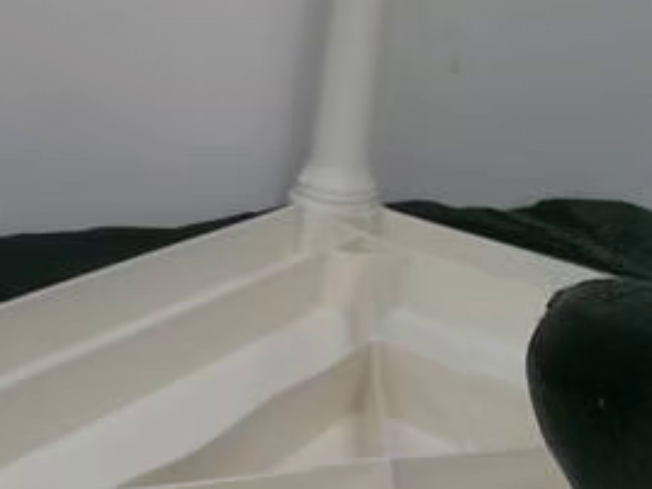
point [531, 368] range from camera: 11 centimetres.
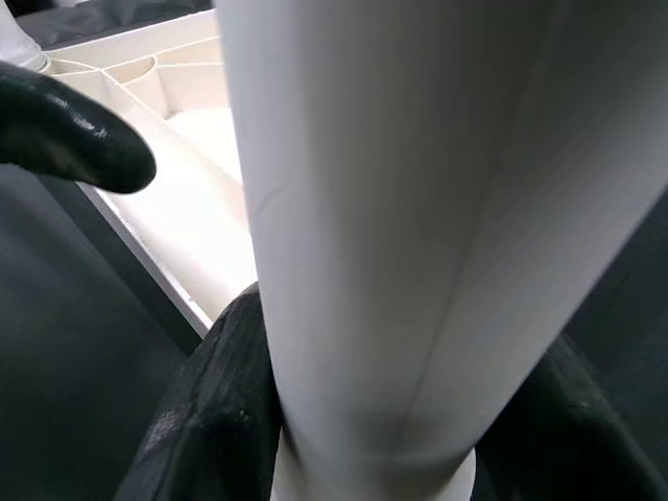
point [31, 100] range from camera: 10 centimetres.
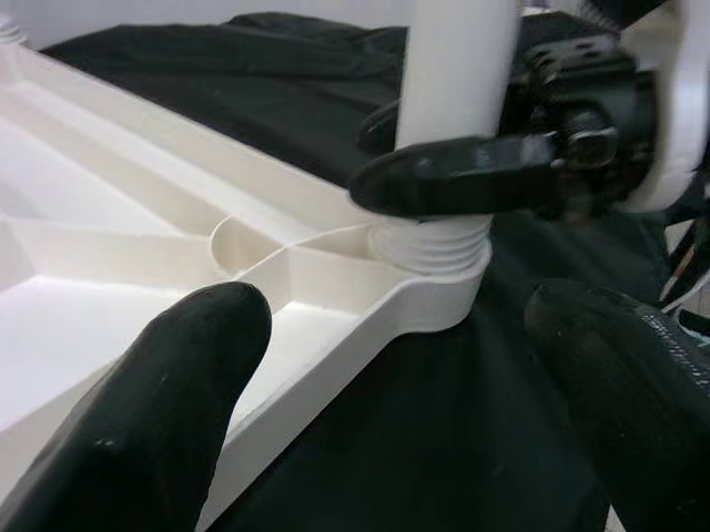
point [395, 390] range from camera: 18 centimetres.
